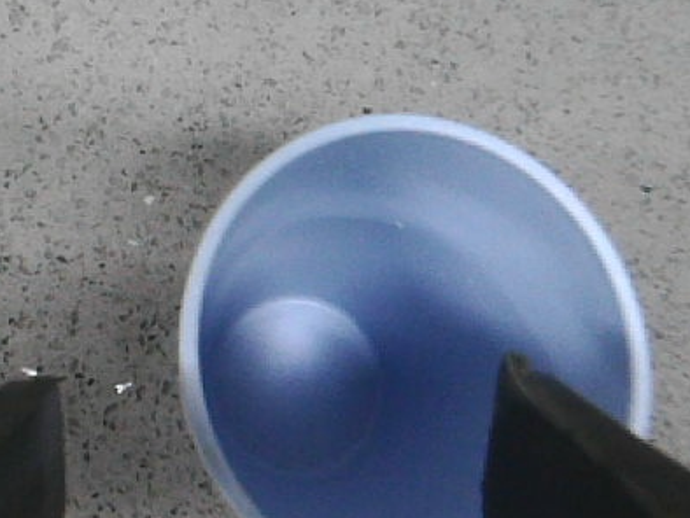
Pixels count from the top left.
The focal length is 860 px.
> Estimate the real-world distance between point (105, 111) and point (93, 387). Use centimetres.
It's about 8 centimeters.
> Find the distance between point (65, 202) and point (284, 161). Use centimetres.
approx 12 centimeters
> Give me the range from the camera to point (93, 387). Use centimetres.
Its depth is about 23 centimeters.
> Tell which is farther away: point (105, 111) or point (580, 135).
Point (580, 135), it's more distant.
